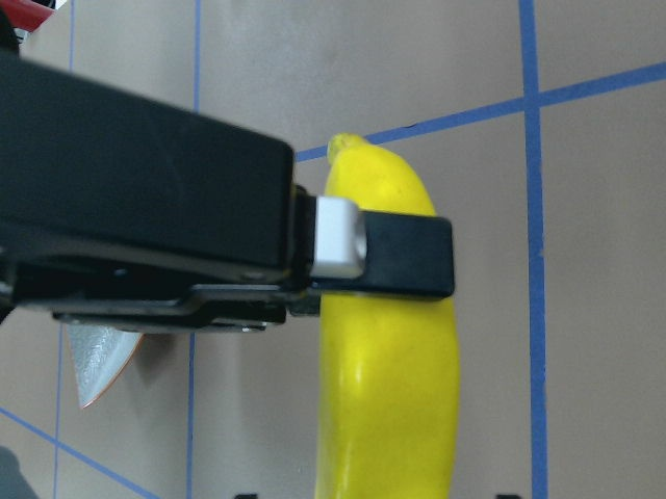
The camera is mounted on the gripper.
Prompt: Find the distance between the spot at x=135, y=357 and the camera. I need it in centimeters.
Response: approx. 66cm

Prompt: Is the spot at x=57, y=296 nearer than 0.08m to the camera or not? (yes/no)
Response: no

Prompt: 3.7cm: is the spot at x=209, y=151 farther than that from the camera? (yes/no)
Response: yes

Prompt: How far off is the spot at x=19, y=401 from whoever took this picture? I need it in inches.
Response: approx. 37in

